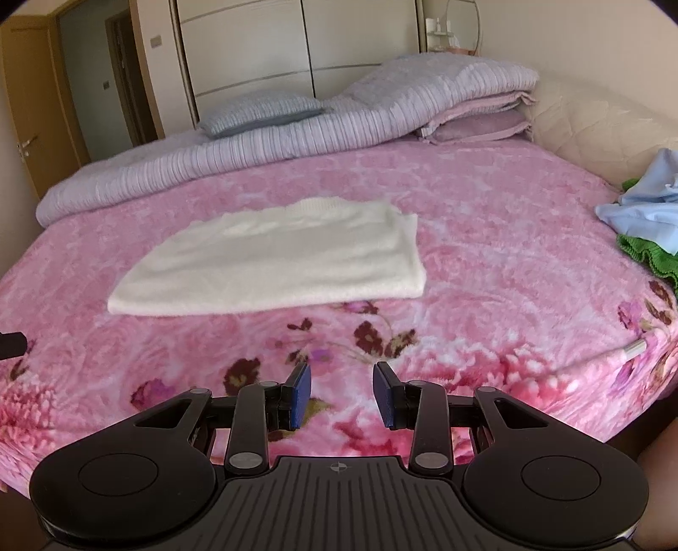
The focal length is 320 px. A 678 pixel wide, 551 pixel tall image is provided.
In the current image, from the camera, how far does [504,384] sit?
28.0 centimetres

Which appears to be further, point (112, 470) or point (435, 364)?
point (435, 364)

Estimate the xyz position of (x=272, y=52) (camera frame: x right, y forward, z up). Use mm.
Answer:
(-474, 1707, 1685)

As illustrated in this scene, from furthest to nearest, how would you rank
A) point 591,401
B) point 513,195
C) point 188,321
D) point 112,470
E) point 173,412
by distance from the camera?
point 513,195 → point 188,321 → point 591,401 → point 173,412 → point 112,470

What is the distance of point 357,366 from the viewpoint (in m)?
0.319

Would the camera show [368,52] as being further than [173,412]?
Yes

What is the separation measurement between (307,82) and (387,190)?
1.827 meters

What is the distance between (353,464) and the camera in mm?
58

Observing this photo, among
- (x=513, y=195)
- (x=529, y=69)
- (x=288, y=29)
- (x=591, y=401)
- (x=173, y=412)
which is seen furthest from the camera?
(x=288, y=29)

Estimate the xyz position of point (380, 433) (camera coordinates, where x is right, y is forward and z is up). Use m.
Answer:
(0.037, 0.267, -0.128)

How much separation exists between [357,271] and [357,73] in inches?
86.68

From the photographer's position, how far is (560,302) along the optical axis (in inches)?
13.65

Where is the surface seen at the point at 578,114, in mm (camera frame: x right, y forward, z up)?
(754, 663, 564)

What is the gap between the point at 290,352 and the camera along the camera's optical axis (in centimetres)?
34.4

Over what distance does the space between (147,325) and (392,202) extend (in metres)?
0.506

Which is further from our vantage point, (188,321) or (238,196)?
(238,196)

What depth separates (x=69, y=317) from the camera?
0.440 metres

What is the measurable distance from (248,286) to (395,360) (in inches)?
8.74

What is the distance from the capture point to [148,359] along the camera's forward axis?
0.352m

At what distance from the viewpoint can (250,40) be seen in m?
1.614

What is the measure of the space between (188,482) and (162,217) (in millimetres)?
835

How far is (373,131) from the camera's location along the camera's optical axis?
0.862 meters

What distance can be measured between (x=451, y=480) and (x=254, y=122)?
105.1cm
